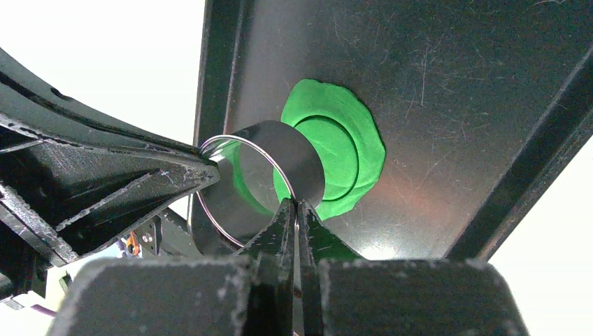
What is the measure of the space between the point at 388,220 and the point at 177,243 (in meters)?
0.295

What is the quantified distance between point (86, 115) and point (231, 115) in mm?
145

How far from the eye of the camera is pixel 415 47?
0.175m

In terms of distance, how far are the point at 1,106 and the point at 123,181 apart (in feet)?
0.182

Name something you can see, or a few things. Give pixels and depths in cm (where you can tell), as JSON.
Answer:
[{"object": "shiny metal ring cutter", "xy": [274, 158]}, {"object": "dumpling wrapper", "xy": [337, 150], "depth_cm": 21.9}]

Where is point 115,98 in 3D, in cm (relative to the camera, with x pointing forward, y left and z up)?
(37.6, 23.1, 8.8)

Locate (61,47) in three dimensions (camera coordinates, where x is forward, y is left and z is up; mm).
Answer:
(413, 331, 167)

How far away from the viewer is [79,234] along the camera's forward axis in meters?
0.145

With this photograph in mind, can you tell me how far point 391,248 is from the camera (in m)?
0.226

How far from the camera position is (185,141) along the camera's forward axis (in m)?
0.324

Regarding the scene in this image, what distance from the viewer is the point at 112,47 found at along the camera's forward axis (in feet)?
1.127

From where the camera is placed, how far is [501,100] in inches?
6.29

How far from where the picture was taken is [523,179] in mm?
164

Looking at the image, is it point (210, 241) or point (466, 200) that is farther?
point (210, 241)

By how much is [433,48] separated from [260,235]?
14.5cm

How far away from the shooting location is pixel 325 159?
0.746 feet

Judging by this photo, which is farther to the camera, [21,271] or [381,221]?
[381,221]
